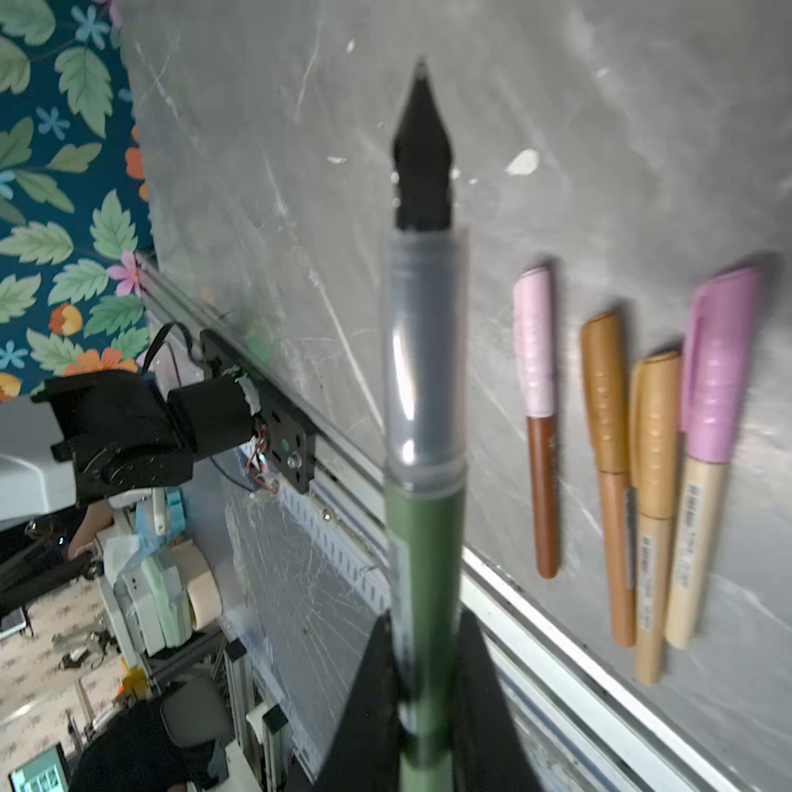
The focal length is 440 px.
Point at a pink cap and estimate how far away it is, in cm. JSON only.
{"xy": [715, 348], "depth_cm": 13.8}
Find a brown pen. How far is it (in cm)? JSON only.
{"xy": [600, 331], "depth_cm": 16.4}
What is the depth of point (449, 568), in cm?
6.7
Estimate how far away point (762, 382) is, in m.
0.142
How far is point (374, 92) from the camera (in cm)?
22.4
